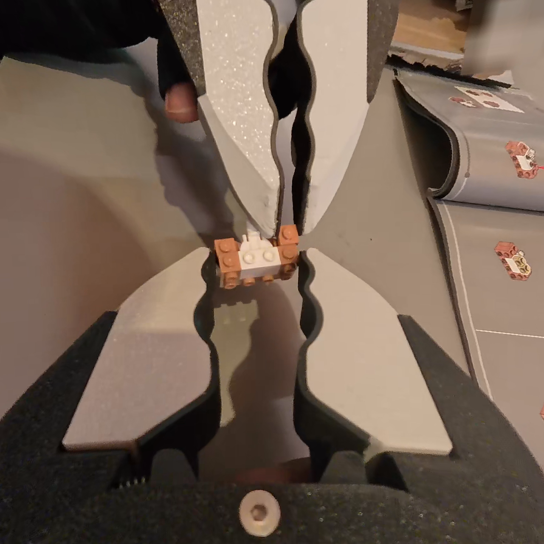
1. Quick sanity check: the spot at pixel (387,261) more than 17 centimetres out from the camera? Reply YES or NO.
YES
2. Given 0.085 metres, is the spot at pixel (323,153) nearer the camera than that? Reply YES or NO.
NO
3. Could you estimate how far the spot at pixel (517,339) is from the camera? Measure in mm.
The camera is 194 millimetres from the spot at pixel (517,339).
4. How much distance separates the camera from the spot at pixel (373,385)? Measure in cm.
Maybe 7.5 centimetres.
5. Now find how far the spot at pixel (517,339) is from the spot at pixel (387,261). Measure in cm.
8.0 centimetres or so.
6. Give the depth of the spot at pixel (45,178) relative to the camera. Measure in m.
Maybe 0.199 metres.
